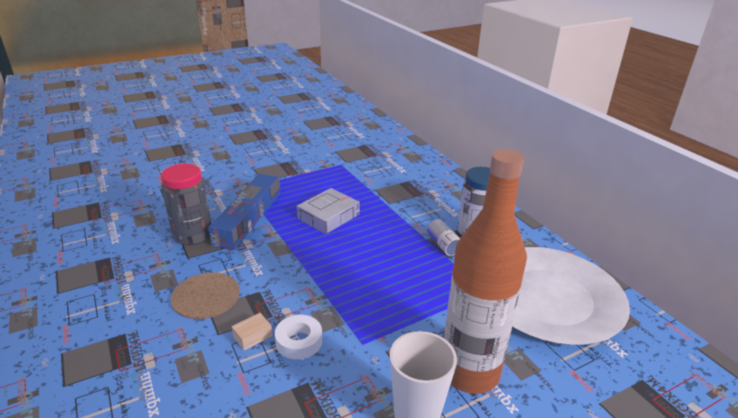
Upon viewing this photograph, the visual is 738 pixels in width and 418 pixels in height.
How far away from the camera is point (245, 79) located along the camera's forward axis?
157.7 cm

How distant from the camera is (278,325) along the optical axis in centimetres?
70.9

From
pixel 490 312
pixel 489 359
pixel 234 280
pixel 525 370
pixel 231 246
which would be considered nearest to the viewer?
pixel 490 312

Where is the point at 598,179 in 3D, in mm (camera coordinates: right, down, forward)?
(429, -55, 999)

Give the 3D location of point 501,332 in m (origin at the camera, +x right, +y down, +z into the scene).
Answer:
(0.148, 0.137, 0.595)

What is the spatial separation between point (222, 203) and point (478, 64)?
0.655m

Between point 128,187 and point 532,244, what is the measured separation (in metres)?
0.763

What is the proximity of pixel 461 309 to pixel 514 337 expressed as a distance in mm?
178

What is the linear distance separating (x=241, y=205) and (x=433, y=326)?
0.396m

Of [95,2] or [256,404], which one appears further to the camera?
[95,2]

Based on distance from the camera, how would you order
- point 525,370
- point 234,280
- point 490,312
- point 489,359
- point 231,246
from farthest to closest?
point 231,246 → point 234,280 → point 525,370 → point 489,359 → point 490,312

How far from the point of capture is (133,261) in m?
0.847

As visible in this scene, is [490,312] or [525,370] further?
[525,370]

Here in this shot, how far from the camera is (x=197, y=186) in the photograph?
0.841 metres

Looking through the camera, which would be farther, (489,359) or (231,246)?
(231,246)

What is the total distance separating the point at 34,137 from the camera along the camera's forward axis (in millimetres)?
1222

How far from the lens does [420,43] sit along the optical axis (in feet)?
4.627

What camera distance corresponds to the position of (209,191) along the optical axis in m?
1.034

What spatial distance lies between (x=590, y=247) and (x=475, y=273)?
0.600 m

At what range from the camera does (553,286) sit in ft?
2.643

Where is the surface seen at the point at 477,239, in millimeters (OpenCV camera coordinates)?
(111, 32, 549)

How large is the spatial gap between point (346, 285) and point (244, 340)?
182 mm

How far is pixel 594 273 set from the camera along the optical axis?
2.692 ft
